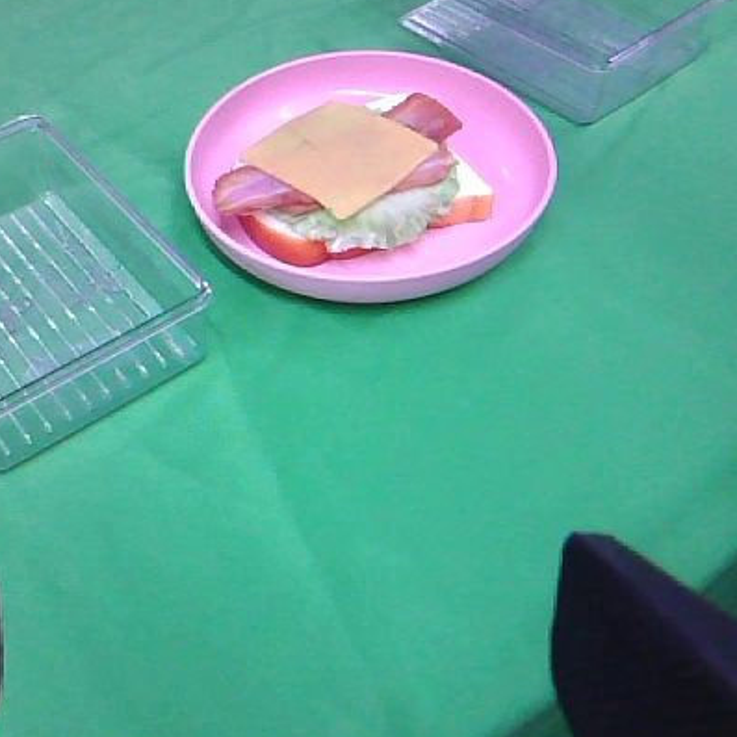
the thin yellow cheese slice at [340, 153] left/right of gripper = right
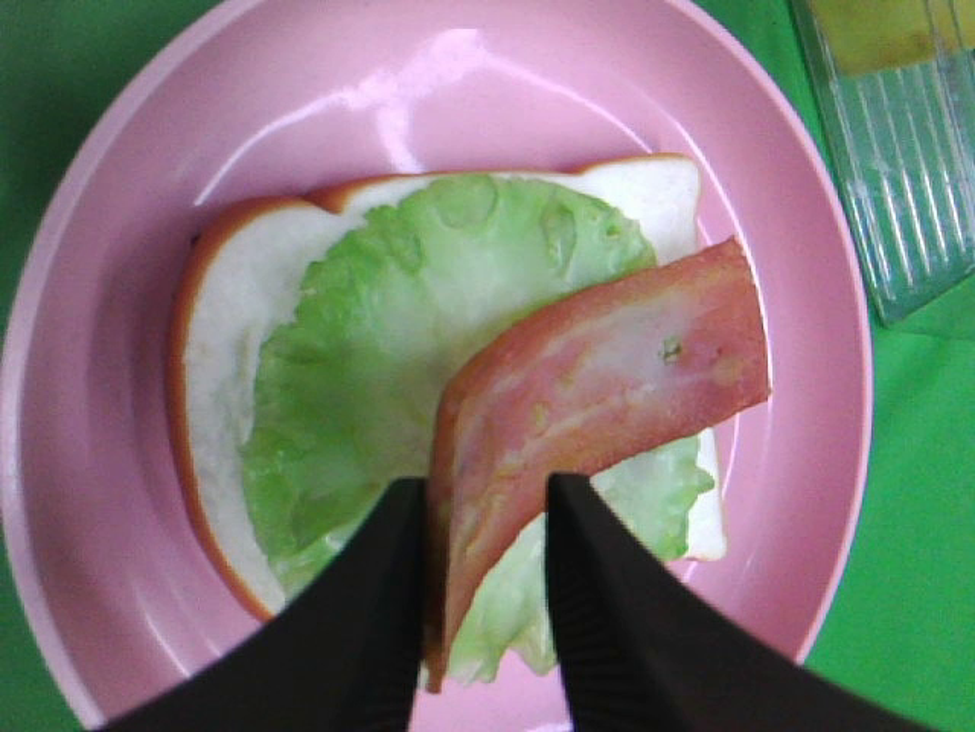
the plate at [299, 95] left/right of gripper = left
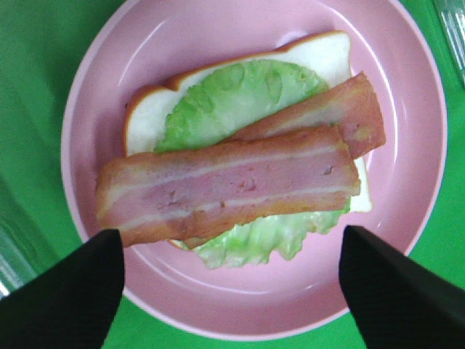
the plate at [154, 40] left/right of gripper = left
